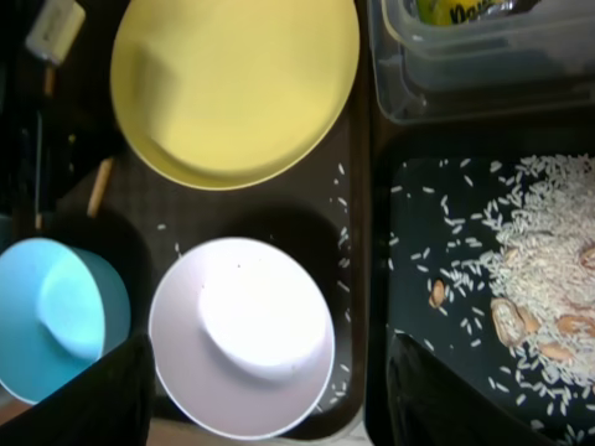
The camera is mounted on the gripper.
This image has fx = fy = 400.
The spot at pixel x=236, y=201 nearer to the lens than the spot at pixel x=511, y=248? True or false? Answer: False.
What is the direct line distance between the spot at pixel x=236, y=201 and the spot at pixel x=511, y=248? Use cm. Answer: 17.9
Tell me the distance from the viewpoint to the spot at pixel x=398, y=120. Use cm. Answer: 26.2
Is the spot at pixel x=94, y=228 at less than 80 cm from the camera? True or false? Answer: True.
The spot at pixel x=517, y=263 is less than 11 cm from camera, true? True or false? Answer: False.
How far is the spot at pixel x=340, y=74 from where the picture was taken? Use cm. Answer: 26.8
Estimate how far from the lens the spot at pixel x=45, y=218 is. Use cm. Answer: 33.1
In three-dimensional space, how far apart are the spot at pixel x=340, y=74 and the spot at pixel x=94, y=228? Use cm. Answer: 22.6
